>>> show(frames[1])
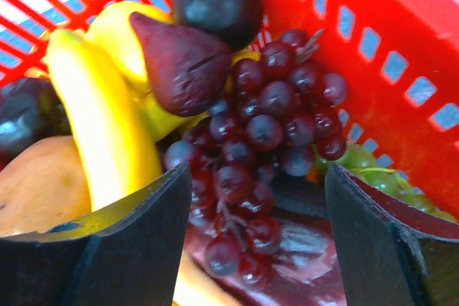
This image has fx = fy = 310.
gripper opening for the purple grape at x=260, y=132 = 21mm
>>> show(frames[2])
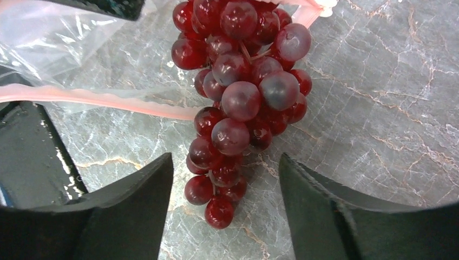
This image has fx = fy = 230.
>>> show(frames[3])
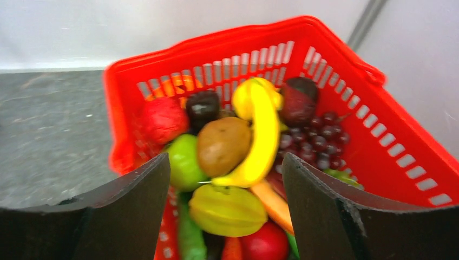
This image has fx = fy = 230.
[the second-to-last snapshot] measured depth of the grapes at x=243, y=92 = 113mm
